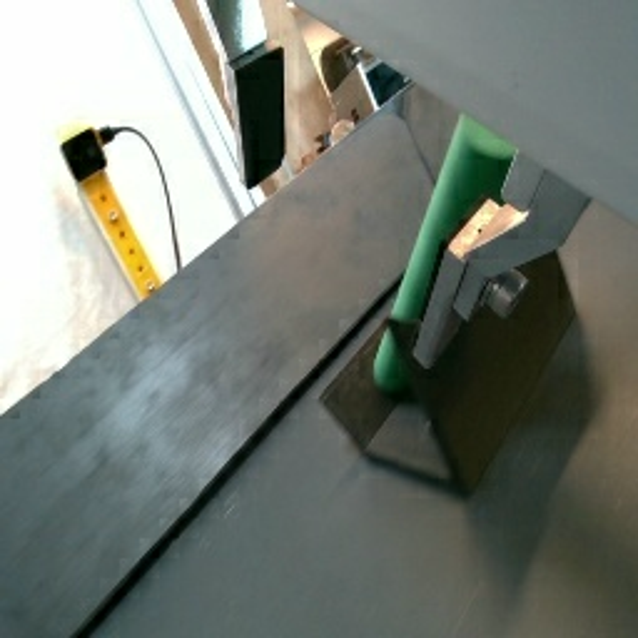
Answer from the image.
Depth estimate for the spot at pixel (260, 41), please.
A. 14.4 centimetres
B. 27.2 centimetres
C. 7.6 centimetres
A
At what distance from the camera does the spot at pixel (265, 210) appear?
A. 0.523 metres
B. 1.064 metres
A
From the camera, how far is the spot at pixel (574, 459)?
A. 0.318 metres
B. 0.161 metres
B
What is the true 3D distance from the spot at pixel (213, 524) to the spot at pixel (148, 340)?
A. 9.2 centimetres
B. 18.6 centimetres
B
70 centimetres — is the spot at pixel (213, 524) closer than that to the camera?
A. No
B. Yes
B
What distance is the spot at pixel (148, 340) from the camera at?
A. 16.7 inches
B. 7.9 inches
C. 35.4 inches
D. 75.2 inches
A
